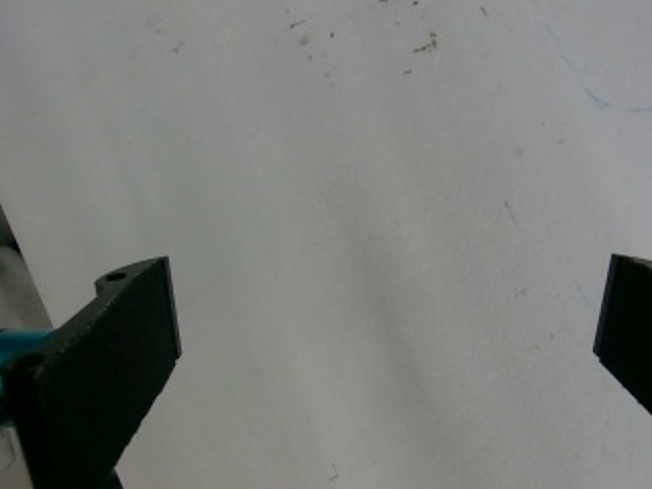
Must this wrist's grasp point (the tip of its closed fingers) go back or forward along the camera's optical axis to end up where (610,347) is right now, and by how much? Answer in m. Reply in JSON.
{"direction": "back", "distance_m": 0.021}

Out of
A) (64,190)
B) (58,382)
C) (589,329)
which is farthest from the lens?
(64,190)

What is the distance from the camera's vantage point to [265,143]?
23.2cm

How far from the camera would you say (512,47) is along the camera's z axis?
226 millimetres

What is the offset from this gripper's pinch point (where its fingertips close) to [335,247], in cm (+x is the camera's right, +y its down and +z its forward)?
(-0.7, -0.5, 11.4)

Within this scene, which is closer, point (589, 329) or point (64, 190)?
point (589, 329)

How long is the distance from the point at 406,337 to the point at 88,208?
179mm

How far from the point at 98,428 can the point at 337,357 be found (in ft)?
0.53

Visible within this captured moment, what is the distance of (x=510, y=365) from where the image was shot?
21.7 centimetres

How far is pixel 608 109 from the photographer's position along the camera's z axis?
0.22 metres

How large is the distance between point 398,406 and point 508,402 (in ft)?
0.18

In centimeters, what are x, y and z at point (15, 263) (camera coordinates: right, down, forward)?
(-26.8, 1.7, 38.7)

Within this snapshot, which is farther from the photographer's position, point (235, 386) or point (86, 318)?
point (235, 386)

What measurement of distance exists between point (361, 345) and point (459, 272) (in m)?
0.06

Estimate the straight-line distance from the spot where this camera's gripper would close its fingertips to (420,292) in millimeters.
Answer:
117

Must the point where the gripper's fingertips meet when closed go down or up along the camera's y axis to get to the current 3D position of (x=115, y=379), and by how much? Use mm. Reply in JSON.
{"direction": "down", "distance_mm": 17}

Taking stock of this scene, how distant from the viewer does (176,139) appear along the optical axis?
0.771ft

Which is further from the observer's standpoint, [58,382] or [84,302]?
[84,302]

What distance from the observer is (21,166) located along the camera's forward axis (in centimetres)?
24.0

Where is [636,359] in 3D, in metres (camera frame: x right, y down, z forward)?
(0.060, 0.022, 0.084)

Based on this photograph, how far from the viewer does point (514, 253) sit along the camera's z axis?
22.0 centimetres

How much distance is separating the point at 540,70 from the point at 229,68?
162 mm

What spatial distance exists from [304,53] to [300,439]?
0.20 meters

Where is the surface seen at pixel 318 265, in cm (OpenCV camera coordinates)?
(-0.3, 1.1, 22.6)

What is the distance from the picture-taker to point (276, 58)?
234mm

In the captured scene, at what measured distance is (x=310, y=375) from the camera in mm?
223

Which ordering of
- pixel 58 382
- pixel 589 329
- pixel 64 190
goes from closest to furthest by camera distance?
pixel 58 382 < pixel 589 329 < pixel 64 190
